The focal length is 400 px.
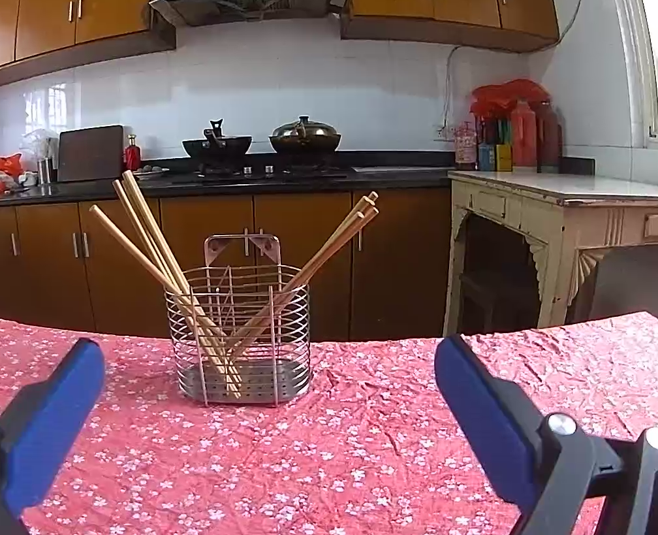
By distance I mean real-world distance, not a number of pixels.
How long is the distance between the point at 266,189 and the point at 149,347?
1.015 metres

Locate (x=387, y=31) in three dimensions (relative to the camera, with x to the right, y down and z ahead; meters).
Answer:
(0.313, -1.102, 1.660)

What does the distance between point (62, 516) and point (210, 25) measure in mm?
2104

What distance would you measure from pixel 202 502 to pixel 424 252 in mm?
1389

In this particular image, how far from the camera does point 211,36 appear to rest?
5.667ft

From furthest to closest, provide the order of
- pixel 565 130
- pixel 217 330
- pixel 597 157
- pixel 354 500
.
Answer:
1. pixel 565 130
2. pixel 597 157
3. pixel 217 330
4. pixel 354 500

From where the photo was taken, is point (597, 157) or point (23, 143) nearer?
point (597, 157)

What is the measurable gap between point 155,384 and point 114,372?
0.063m

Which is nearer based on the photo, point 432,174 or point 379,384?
point 379,384

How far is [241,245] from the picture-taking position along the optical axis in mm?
1480

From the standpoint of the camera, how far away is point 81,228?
140.4 cm

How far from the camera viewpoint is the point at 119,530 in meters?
0.215

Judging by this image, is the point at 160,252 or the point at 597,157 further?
the point at 597,157

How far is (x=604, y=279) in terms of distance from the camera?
1488 mm

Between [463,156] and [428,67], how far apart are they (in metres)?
0.495

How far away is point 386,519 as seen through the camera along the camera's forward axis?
254 millimetres

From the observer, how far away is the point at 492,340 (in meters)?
0.530

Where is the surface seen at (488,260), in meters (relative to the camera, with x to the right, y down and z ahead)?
(0.627, -0.018, 1.487)

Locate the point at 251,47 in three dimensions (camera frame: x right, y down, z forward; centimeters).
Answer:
(-36.2, -109.7, 176.3)

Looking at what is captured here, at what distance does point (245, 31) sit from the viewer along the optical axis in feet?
5.691

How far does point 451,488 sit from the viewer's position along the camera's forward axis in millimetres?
279

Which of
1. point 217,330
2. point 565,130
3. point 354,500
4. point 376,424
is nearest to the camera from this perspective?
point 354,500

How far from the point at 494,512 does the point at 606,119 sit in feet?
5.723
